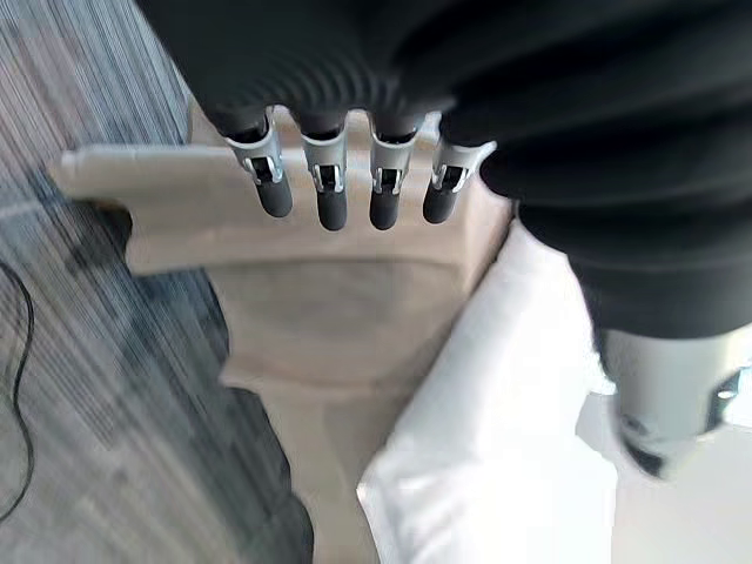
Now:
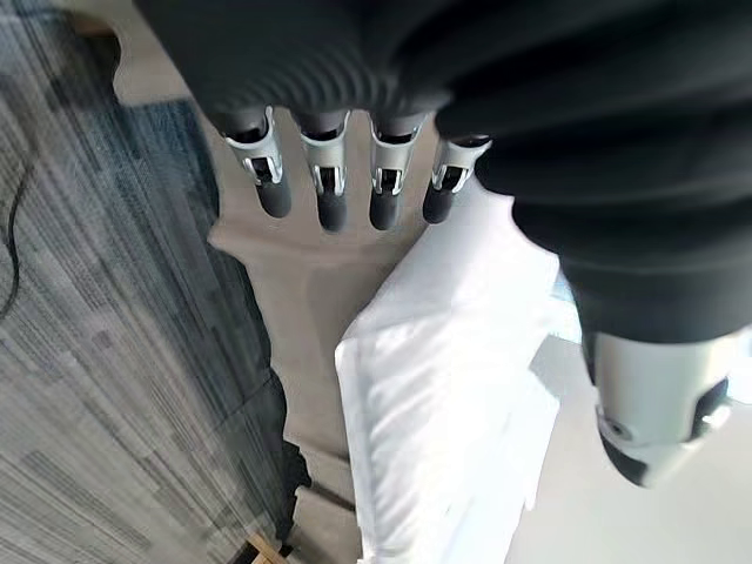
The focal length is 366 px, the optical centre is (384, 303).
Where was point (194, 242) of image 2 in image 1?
[209, 365]
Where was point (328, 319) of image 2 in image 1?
[346, 446]
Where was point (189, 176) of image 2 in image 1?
[202, 308]
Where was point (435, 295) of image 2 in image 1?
[454, 440]
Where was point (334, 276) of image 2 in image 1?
[347, 408]
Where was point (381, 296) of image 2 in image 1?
[399, 438]
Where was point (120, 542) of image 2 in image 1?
out of view
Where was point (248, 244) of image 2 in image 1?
[259, 382]
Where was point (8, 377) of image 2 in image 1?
[28, 536]
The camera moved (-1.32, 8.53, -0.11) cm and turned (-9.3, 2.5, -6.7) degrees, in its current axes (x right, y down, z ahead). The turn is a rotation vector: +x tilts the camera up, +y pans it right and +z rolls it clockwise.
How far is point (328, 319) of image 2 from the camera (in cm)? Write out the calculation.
In image 1: (346, 446)
Lens distortion: small
Without the rotation = (346, 446) rotated by (9.3, -2.5, 6.7) degrees = (320, 376)
Disparity in y = 376 − 319 = 57 px
Pixels from centre = 376 − 303 = 73 px
Depth = (focal length × move down − pixels from centre × move ahead) / disparity = (366 × 8.53 − 73 × (-0.11)) / 57 = (3121.98 − (-8.03)) / 57 = 3130.01 / 57 = 54.9 cm
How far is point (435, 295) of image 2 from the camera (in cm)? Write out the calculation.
In image 1: (454, 440)
Lens distortion: small
Without the rotation = (454, 440) rotated by (9.3, -2.5, 6.7) degrees = (423, 381)
Disparity in y = 381 − 295 = 86 px
Pixels from centre = 381 − 303 = 78 px
Depth = (focal length × move down − pixels from centre × move ahead) / disparity = (366 × 8.53 − 78 × (-0.11)) / 86 = (3121.98 − (-8.58)) / 86 = 3130.56 / 86 = 36.4 cm
